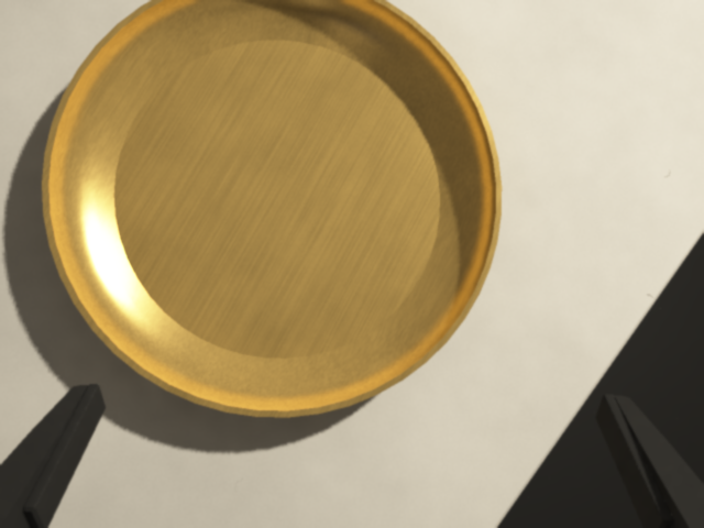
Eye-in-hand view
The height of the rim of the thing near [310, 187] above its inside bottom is 1.8 cm.
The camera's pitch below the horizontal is 80 degrees.
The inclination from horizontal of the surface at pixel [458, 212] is 30 degrees.
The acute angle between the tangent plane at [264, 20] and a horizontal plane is 30 degrees.
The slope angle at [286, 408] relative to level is 70 degrees.
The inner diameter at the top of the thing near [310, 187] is 16.8 cm.
